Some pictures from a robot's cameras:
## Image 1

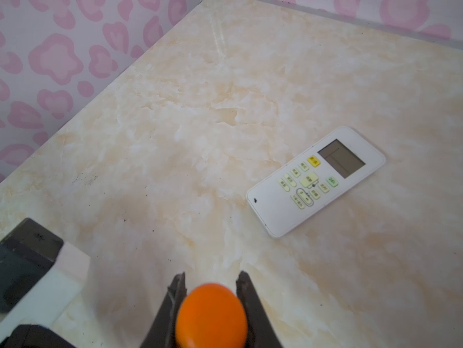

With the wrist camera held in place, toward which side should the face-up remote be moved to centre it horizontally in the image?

Left

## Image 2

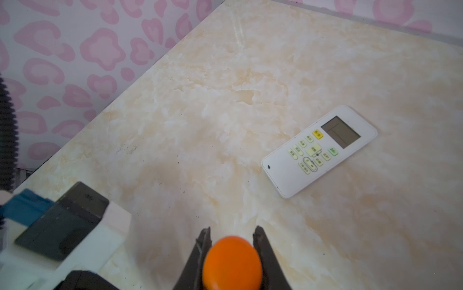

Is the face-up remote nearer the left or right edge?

Right

